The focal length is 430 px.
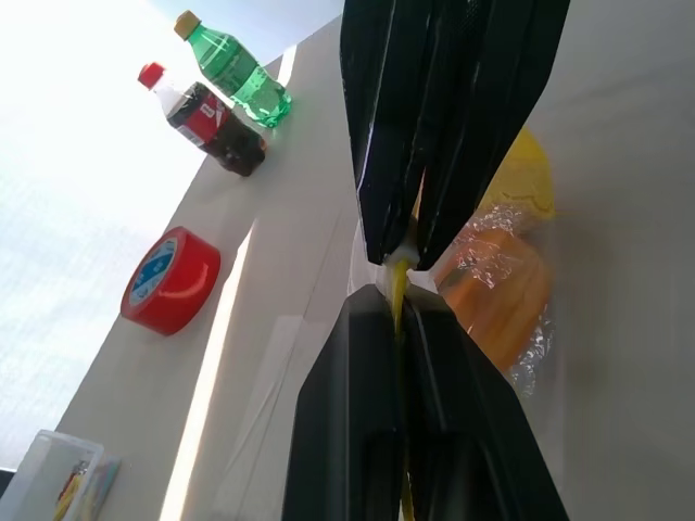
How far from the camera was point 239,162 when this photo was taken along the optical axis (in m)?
0.525

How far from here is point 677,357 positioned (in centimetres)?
15.1

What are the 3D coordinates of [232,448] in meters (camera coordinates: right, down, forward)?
(-0.078, 0.127, 0.291)

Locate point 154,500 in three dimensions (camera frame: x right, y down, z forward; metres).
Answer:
(-0.145, 0.180, 0.320)

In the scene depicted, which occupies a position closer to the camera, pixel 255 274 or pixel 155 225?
pixel 255 274

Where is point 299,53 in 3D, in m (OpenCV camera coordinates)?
(-0.079, -0.345, 0.700)

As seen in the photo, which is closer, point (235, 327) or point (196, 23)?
point (235, 327)

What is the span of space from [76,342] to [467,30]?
861 millimetres

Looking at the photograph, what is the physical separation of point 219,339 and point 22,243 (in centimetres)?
53.9

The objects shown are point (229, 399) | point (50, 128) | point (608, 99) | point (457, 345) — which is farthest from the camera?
point (50, 128)

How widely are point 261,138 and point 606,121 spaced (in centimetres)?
40.8

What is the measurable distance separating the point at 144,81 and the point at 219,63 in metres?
0.091

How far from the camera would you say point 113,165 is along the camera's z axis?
0.798 m

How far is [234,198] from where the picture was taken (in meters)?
0.539

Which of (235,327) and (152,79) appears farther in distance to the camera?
(152,79)

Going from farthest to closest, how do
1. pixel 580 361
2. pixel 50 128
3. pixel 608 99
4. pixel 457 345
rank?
pixel 50 128 > pixel 608 99 > pixel 580 361 > pixel 457 345

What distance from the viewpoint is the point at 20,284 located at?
69.7cm

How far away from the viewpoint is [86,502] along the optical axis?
36.0cm

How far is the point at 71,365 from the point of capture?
2.433 ft

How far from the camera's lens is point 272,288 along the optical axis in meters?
0.368

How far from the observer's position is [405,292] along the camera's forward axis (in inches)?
3.15

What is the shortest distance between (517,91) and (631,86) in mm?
212

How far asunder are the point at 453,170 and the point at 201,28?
0.534 m
